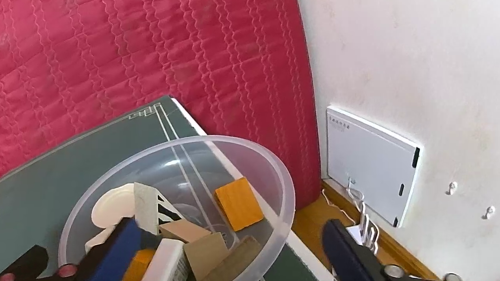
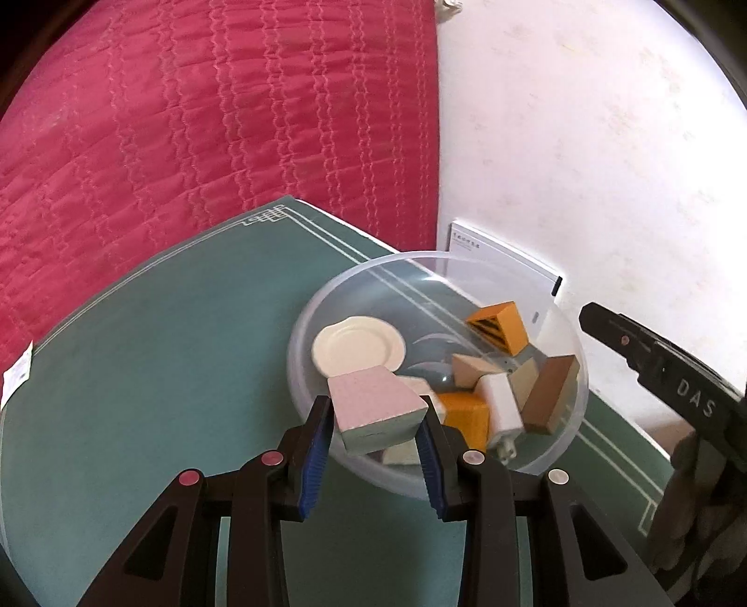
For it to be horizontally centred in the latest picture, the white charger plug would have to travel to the left.
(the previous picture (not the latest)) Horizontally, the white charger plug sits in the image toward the left.
